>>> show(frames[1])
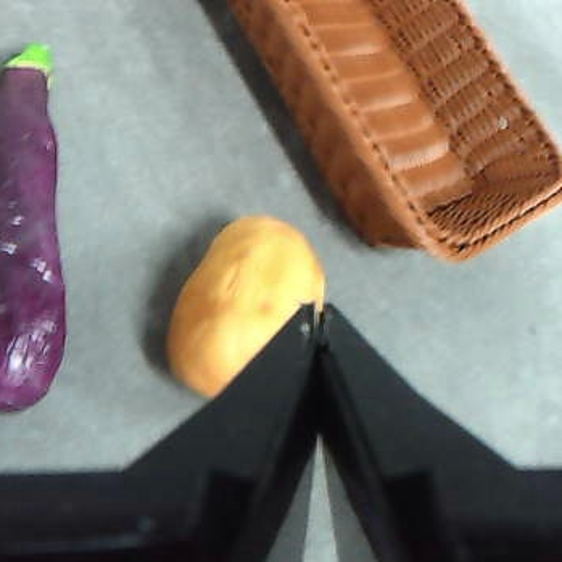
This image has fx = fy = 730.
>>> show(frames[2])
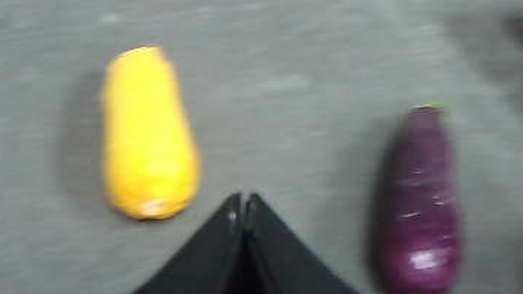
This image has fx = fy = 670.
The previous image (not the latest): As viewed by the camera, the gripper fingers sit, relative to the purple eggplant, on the right.
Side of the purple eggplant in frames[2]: right.
